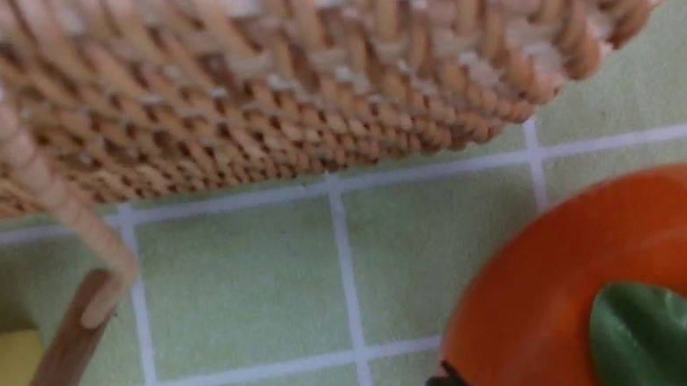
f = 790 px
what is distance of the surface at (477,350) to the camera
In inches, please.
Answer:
That's 5 inches.
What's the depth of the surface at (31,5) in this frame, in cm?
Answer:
It's about 7 centimeters away.
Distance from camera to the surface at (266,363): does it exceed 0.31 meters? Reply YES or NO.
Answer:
NO
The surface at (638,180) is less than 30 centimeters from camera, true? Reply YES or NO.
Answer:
YES
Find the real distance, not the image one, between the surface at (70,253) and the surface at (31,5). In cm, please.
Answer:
I'd say 13 centimeters.
